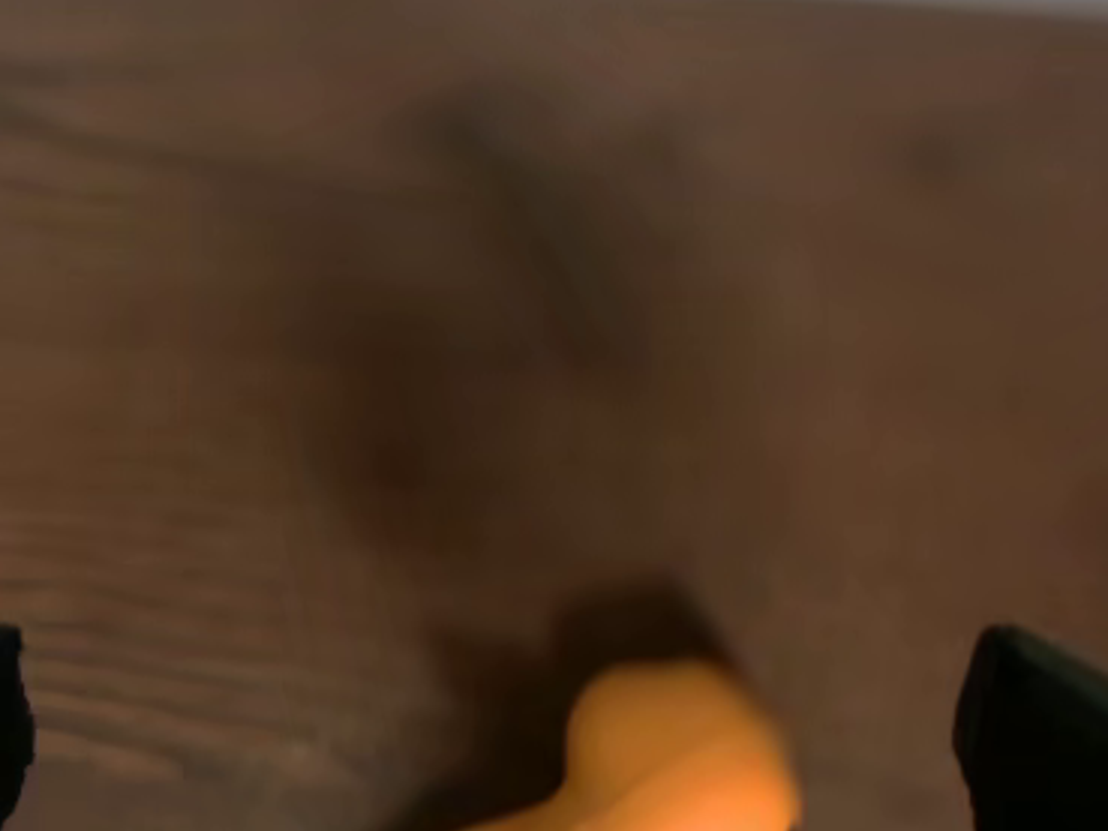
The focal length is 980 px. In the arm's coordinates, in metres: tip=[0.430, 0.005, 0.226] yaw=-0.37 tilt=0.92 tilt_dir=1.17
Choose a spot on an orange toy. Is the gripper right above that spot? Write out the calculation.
Orange toy: pixel (674, 802)
Going straight down, the gripper lands at: (445, 774)
Offset right in the picture ~ 0.056 m
Offset up in the picture ~ -0.008 m
Picture right, in the arm's axes = (cos(yaw), sin(yaw)) = (cos(-0.37), sin(-0.37)) = (0.932, -0.362)
Picture up, in the arm's axes = (-sin(yaw), cos(yaw)) = (0.362, 0.932)
Move = offset right * picture right + offset up * picture up = 0.056 * (0.932, -0.362) + (-0.008) * (0.362, 0.932) = (0.049, -0.028) m
Goal = tip + move = (0.430, 0.005) + (0.049, -0.028) = (0.479, -0.023) m
Length of the move = sqrt(0.049**2 + (-0.028)**2) = 0.056 m
Lined up (within 0.02 m)? 0.056 >= 0.02, so no
